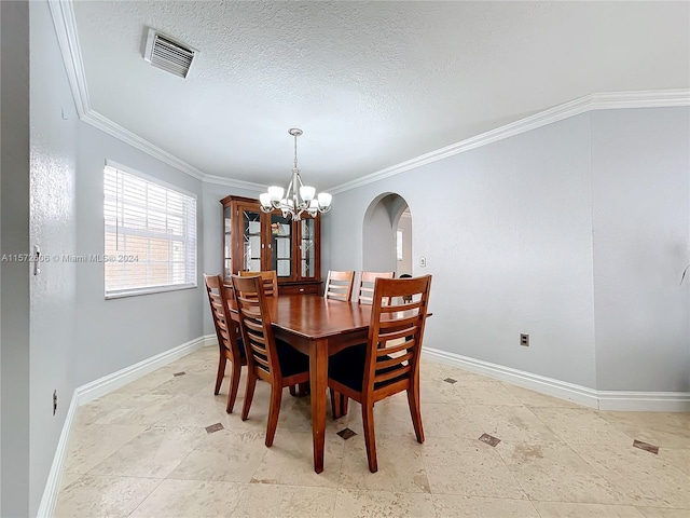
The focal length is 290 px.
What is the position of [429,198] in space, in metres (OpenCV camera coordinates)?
(0.98, -0.71, 3.35)

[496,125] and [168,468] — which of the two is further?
[496,125]

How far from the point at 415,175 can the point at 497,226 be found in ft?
3.89

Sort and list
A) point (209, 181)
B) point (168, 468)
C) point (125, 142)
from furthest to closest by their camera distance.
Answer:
1. point (209, 181)
2. point (125, 142)
3. point (168, 468)

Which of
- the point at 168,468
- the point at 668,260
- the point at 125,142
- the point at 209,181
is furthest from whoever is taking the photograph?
the point at 209,181

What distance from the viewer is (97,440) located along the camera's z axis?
1.78 meters

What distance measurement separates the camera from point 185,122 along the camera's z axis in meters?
2.47

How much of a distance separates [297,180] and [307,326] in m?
1.60

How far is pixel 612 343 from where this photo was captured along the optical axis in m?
2.20

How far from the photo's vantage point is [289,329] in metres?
1.59

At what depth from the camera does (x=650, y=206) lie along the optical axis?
2152 mm

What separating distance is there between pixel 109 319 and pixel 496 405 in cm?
333

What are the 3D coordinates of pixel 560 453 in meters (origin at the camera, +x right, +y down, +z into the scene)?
(1.25, 1.13, 1.67)

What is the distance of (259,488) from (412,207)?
3014mm

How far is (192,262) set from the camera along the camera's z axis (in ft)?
12.2

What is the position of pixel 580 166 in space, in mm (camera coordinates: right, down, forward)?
(1852, -725, 2268)

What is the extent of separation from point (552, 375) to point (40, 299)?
3.37 m

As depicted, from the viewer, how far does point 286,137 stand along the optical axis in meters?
2.75

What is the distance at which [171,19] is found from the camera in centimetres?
144

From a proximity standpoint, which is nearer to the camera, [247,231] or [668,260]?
[668,260]

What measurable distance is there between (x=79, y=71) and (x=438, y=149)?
9.80 ft

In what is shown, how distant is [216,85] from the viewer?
1.95 m

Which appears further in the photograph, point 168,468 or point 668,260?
point 668,260
